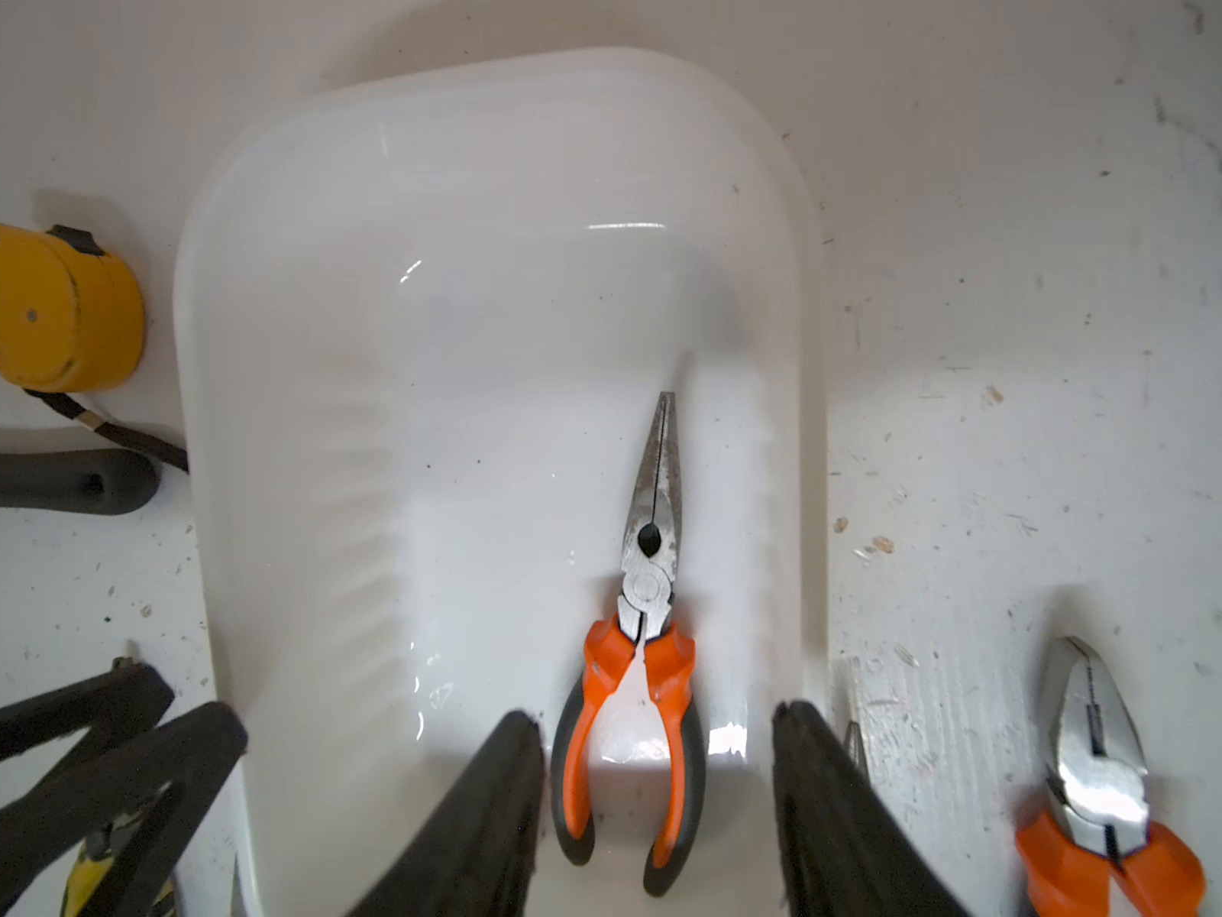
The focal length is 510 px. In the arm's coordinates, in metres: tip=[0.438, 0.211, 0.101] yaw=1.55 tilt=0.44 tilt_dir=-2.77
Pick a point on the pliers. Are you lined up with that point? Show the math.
Pliers: pixel (654, 517)
Where the gripper would land: (691, 588)
Gap right in the picture: about -0.012 m
Gap up in the picture: about 0.024 m
Picture right, in the arm's axes = (cos(yaw), sin(yaw)) = (cos(1.55), sin(1.55)) = (0.021, 1.000)
Picture up, in the arm's axes = (-sin(yaw), cos(yaw)) = (-1.000, 0.021)
Move = gap right * picture right + gap up * picture up = -0.012 * (0.021, 1.000) + 0.024 * (-1.000, 0.021) = (-0.024, -0.011) m
Goal = tip + move = (0.438, 0.211) + (-0.024, -0.011) = (0.414, 0.200) m
Length of the move = sqrt((-0.024)^2 + (-0.011)^2) = 0.026 m
Lined up (within 0.02 m)? 0.026 >= 0.02, so no
